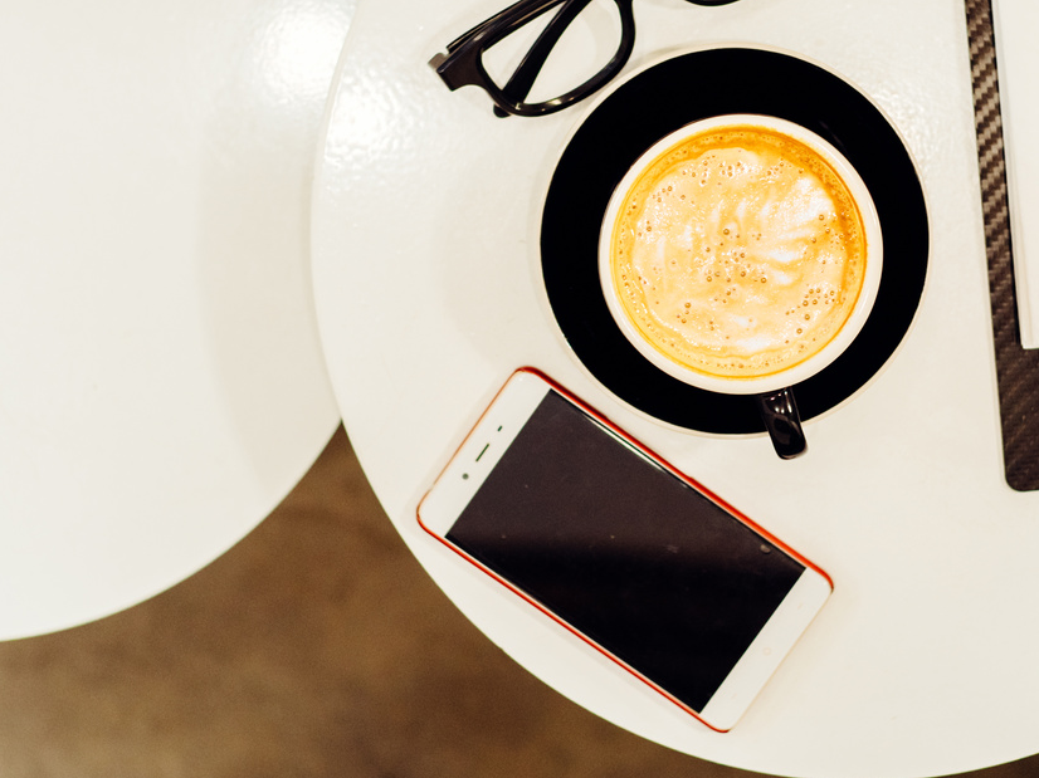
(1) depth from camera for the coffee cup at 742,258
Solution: 49.5 centimeters.
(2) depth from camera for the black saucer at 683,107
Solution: 50.0 centimeters.
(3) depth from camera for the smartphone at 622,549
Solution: 50.5 centimeters.
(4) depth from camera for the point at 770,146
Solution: 48.5 centimeters.
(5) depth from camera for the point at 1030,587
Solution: 50.8 centimeters.
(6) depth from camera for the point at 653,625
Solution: 50.7 centimeters.
